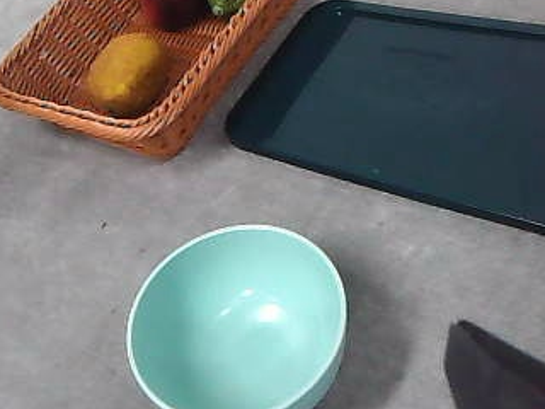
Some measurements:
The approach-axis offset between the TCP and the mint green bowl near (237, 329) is 286 millimetres.
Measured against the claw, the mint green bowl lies right.
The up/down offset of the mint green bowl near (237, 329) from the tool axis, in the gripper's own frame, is 186 millimetres down.
